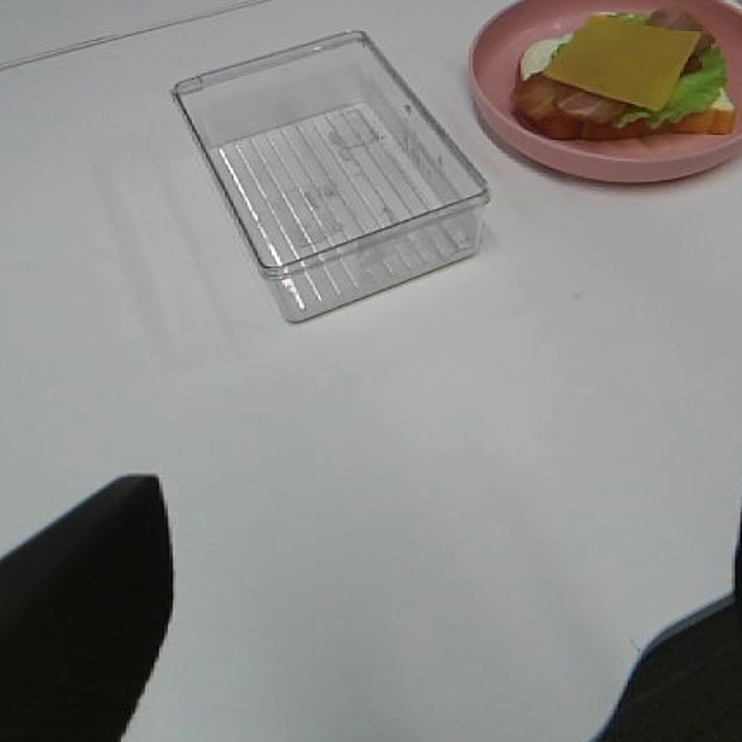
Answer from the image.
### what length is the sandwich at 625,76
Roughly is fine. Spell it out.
Fourteen centimetres

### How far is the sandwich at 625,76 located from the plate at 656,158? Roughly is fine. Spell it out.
Six centimetres

